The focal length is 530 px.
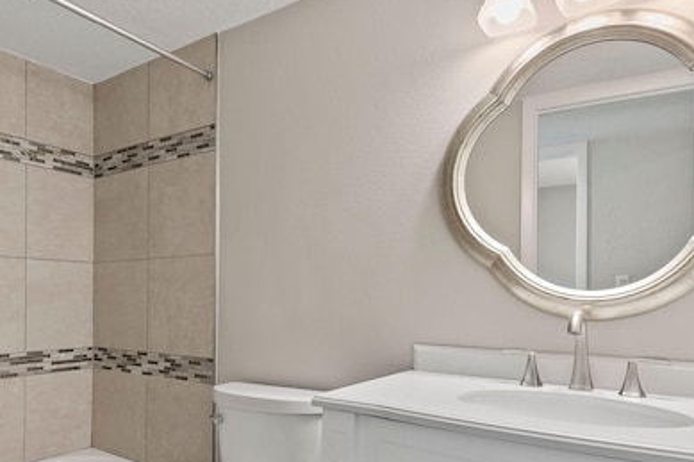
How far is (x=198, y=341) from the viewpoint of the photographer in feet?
6.87

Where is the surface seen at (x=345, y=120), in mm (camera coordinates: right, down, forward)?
(-20, -367, 1860)

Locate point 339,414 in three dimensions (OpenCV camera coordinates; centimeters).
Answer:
(-2, 42, 117)

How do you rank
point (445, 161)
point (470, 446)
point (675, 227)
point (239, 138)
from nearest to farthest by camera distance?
1. point (470, 446)
2. point (675, 227)
3. point (445, 161)
4. point (239, 138)

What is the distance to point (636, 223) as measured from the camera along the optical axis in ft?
4.71

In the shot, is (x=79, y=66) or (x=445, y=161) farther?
(x=79, y=66)

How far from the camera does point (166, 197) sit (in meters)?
2.24

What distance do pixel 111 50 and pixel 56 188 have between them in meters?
0.68

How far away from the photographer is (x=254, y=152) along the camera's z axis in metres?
2.04

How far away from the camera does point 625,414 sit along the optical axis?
124cm

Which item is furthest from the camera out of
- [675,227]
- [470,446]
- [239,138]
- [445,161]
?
[239,138]

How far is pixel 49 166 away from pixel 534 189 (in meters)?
2.04

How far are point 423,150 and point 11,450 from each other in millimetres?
2085

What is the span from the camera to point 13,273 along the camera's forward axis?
83.2 inches

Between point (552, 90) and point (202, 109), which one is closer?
point (552, 90)

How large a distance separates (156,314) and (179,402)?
397 millimetres

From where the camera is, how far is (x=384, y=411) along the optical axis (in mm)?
1100

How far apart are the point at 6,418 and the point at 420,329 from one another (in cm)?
180

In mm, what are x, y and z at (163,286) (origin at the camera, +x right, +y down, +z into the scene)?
(-808, 242, 2207)

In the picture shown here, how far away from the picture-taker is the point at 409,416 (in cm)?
107

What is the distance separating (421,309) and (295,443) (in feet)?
1.86

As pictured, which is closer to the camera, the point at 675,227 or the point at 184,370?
the point at 675,227

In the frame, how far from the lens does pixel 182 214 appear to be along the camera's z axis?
7.18 feet
